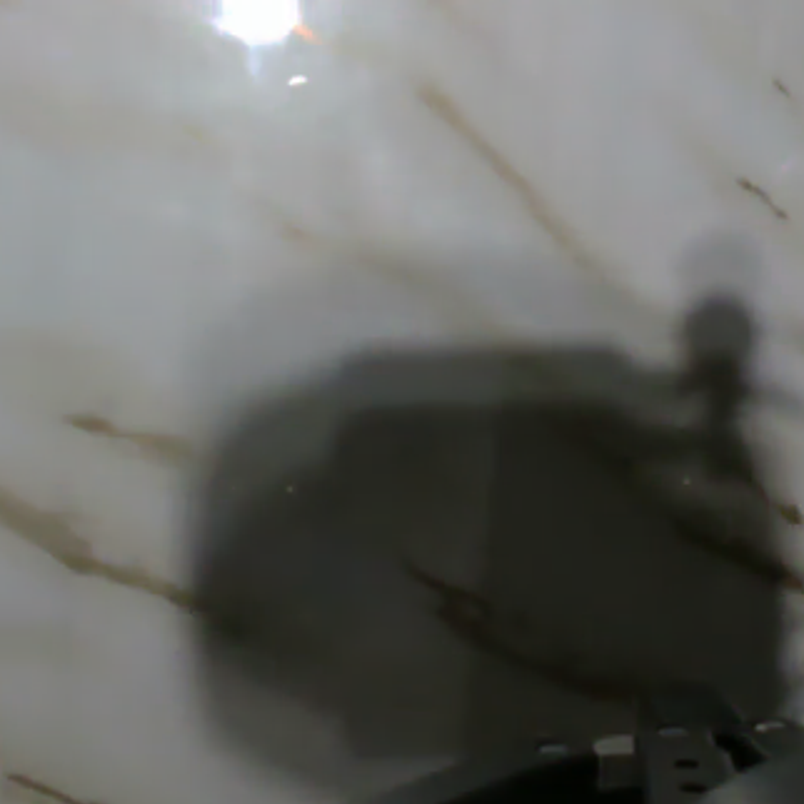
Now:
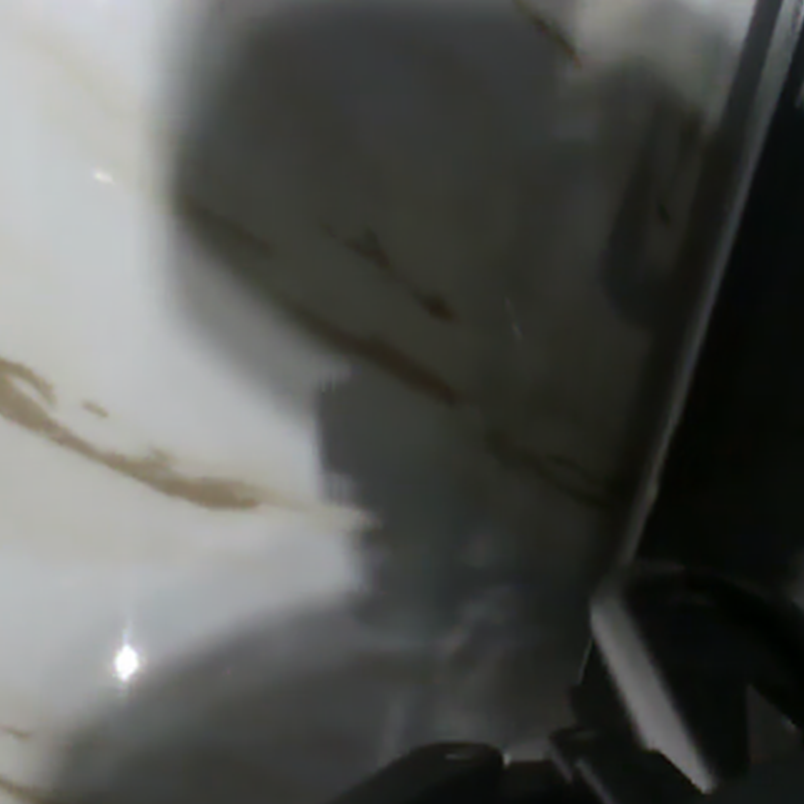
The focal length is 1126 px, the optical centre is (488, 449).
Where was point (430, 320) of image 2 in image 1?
[788, 528]
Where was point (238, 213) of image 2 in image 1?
[640, 456]
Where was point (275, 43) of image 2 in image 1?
[672, 326]
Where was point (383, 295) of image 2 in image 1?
[750, 511]
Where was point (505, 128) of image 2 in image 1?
out of view
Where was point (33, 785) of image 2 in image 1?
out of view
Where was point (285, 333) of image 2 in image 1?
[674, 548]
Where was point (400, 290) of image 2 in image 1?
[764, 506]
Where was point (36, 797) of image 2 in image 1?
out of view
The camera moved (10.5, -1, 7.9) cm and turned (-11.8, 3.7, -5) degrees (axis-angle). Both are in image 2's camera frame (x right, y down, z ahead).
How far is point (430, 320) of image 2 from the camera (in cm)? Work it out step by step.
Match in image 1: (788, 528)
Lens distortion: small
With the camera's turn undone = (788, 528) rotated by (11.8, -3.7, 5) degrees = (715, 318)
Disparity in x = 715 − 430 = 285 px
Pixels from centre = 715 − 488 = 227 px
Depth = (focal length × move right − pixels from centre × move ahead) / disparity = (1126 × 10.5 − 227 × 7.9) / 285 = (11823 − 1793.3) / 285 = 10029.7 / 285 = 35.2 cm
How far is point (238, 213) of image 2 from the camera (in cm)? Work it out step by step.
Match in image 1: (640, 456)
Lens distortion: small
With the camera's turn undone = (640, 456) rotated by (11.8, -3.7, 5) degrees = (578, 232)
Disparity in x = 578 − 238 = 340 px
Pixels from centre = 578 − 488 = 90 px
Depth = (focal length × move right − pixels from centre × move ahead) / disparity = (1126 × 10.5 − 90 × 7.9) / 340 = (11823 − 711) / 340 = 11112 / 340 = 32.7 cm
